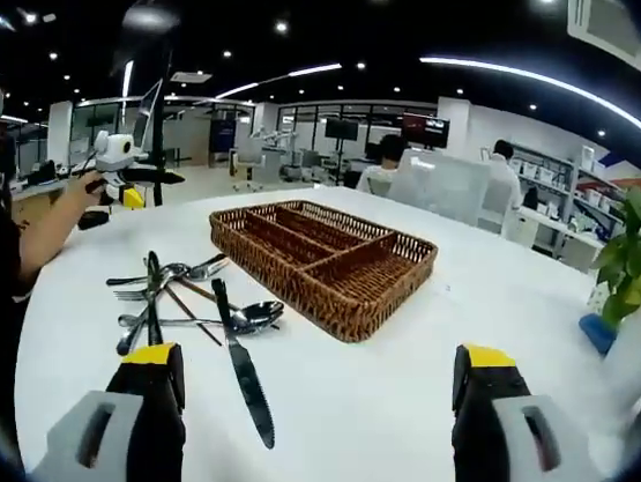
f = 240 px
The camera sees the table knife at 244,368 at a depth of nineteen centimetres.
Taking depth into account, the table knife at 244,368 and the white table at 394,409 are fourteen centimetres apart.
The distance between the lens and the white table at 394,409 is seventeen centimetres.
Between the point at 274,335 and the wicker cutlery tray at 326,253, the more distant from the lens is the wicker cutlery tray at 326,253.
The extra depth of the point at 176,287 over the point at 289,357 is seven centimetres.
